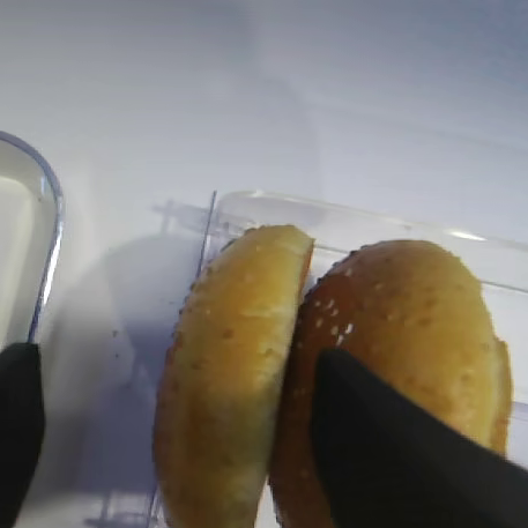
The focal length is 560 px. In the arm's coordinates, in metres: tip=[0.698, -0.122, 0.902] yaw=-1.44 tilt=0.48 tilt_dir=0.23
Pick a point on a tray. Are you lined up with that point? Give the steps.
Tray: at (514, 272)
Going straight down, the gripper lands at: (184, 374)
Gap right in the picture ≈ 0.126 m
Gap up in the picture ≈ 0.031 m
Picture right, in the arm's axes = (cos(yaw), sin(yaw)) = (cos(-1.44), sin(-1.44)) = (0.130, -0.991)
Picture up, in the arm's axes = (-sin(yaw), cos(yaw)) = (0.991, 0.130)
Move = gap right · picture right + gap up · picture up = 0.126 · (0.130, -0.991) + 0.031 · (0.991, 0.130) = (0.047, -0.121) m
Goal = tip + move = (0.698, -0.122) + (0.047, -0.121) = (0.745, -0.243) m
Distance to move = √(0.047² + (-0.121)²) = 0.130 m
Lined up (within 0.02 m)? 0.130 ≥ 0.02, so no
